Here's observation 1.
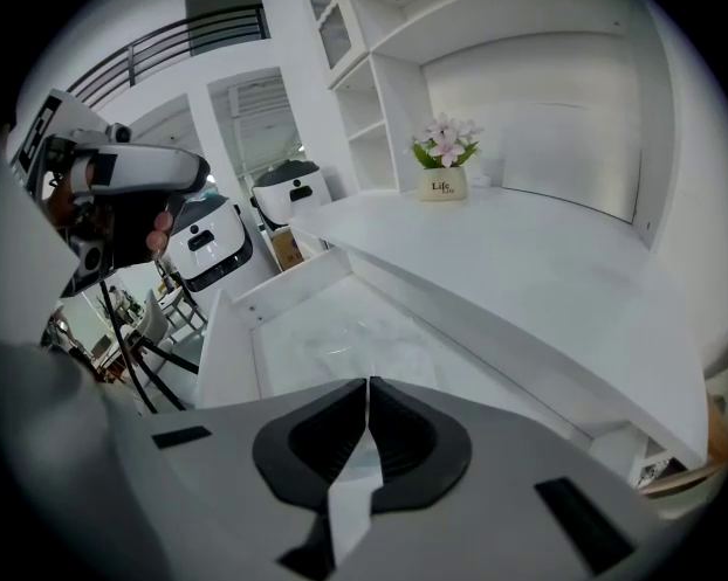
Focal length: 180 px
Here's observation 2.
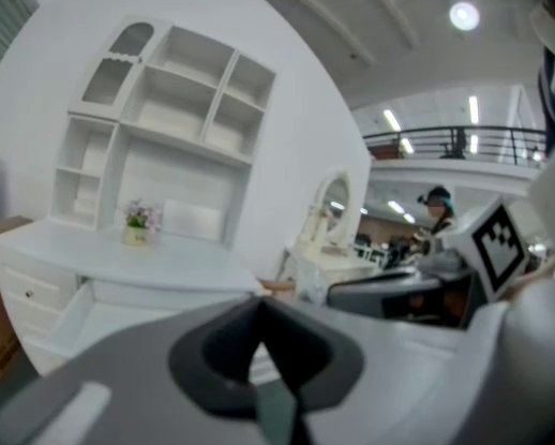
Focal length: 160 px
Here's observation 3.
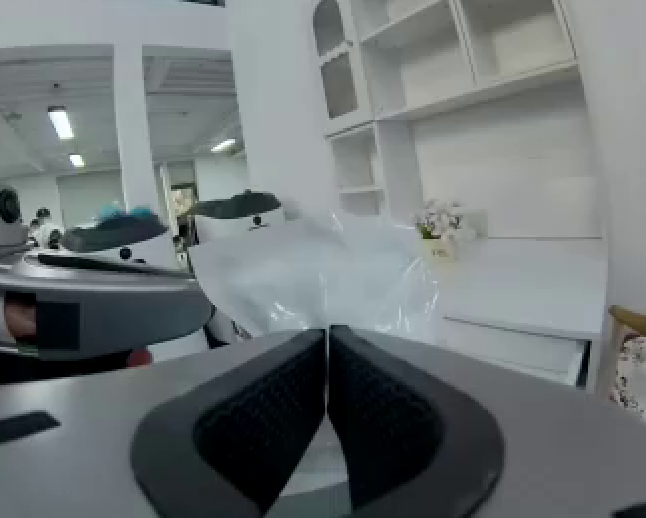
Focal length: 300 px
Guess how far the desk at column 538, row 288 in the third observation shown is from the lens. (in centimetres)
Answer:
61.1
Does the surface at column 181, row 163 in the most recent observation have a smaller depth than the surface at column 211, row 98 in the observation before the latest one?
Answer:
No.
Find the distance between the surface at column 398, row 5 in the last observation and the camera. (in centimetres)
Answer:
95.6
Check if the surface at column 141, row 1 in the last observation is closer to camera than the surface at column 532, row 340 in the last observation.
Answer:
No.
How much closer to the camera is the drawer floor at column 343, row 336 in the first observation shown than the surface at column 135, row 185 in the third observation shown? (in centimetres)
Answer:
154.8
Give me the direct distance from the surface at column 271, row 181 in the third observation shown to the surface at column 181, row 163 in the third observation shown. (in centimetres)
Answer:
254.5
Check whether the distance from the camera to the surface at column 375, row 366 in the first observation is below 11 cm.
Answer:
No.
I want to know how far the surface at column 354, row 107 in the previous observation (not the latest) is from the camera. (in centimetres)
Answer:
362.1
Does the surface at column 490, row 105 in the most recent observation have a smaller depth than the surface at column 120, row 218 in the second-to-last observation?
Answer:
No.
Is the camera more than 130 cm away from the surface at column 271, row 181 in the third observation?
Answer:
Yes.
